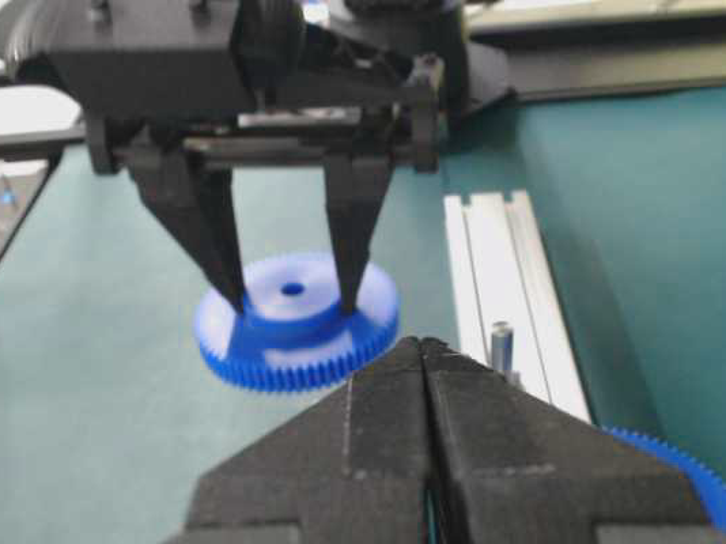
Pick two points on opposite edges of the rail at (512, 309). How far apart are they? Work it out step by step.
Physical size: about 7.5 cm
Edge pixels: (457, 325), (556, 297)
Size in the image = sqrt((556 - 457)^2 + (325 - 297)^2) = 103 px
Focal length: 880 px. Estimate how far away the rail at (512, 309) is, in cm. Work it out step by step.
Distance = focal length * physical size / size in the image = 880 * 7.5 / 103 = 64.1 cm
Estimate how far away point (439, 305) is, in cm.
67.8
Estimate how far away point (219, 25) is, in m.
0.298
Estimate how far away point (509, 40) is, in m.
1.098
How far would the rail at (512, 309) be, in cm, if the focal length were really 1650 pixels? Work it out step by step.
Distance = focal length * physical size / size in the image = 1650 * 7.5 / 103 = 120.1 cm
